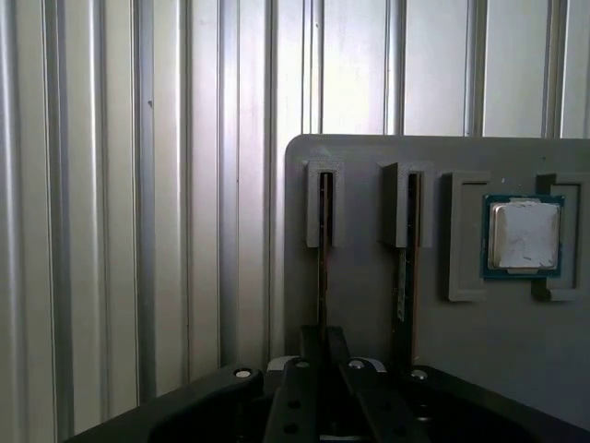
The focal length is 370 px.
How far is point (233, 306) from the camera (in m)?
0.174
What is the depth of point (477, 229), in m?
0.160
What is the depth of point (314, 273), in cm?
17.1
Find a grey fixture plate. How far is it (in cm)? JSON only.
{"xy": [511, 336], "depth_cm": 17.4}
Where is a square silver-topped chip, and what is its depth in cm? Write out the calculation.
Location: (523, 223)
Edge pixels: (522, 270), (525, 198)
Apparent size = sqrt((525 - 522)**2 + (270 - 198)**2) = 72 px
Real size ~ 3.2 cm
Depth = focal length * real size / apparent size = 370 * 3.2 / 72 = 16.4 cm
